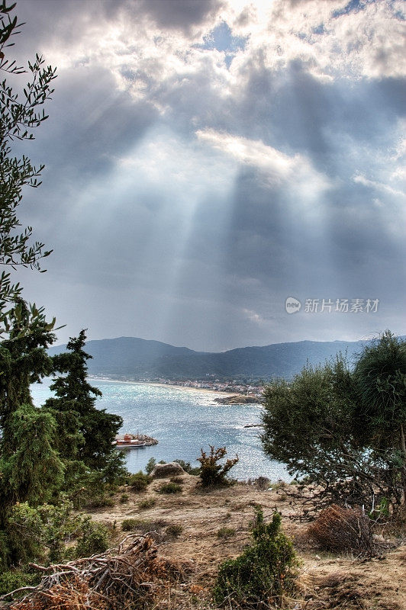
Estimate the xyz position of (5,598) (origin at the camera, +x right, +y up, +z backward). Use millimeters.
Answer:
(-2415, -3602, -4520)

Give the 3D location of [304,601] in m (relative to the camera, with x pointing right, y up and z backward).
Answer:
(1.14, -3.34, -4.14)

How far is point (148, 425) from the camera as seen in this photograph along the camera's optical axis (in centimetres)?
5472

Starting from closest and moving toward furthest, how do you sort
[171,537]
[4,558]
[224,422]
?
[4,558]
[171,537]
[224,422]

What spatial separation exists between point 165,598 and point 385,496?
658 cm

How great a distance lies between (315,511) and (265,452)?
2.35m

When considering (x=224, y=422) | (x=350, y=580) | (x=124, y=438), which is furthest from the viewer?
(x=224, y=422)

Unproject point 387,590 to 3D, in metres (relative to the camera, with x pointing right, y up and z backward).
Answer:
(2.04, -3.16, -4.09)

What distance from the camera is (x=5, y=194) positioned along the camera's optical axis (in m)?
2.85

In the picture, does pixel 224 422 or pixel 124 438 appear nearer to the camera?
pixel 124 438

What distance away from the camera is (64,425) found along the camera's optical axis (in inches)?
371

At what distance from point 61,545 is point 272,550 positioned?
342 cm

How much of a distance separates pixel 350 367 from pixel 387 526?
13.3 ft

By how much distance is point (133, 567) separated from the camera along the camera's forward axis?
14.6 feet

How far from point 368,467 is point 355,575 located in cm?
513

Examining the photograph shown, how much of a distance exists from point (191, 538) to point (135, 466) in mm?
25380

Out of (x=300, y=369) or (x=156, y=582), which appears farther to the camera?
(x=300, y=369)

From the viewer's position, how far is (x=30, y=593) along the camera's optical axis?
3.84m

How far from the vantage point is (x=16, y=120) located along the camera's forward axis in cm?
304

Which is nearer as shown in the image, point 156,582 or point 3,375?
point 156,582

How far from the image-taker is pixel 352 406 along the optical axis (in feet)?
32.2

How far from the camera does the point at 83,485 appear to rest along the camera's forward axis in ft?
36.7

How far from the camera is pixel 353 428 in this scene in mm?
10102
